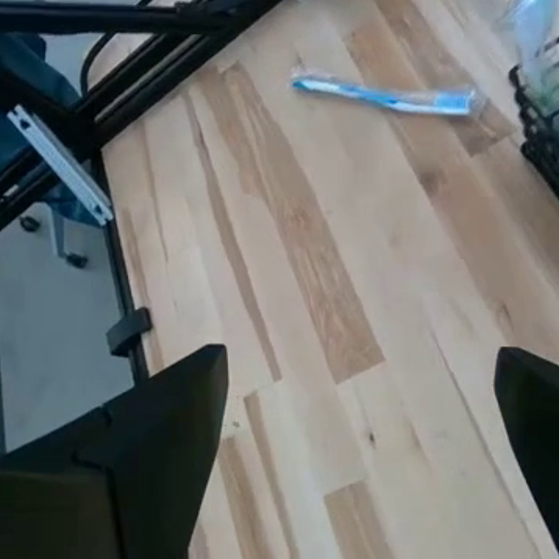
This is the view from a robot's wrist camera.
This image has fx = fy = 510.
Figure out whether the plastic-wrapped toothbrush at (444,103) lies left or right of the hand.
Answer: right
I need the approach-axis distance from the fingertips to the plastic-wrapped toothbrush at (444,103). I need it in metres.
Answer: 0.350
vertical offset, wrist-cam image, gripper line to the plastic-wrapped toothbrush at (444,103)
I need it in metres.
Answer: up: 0.045
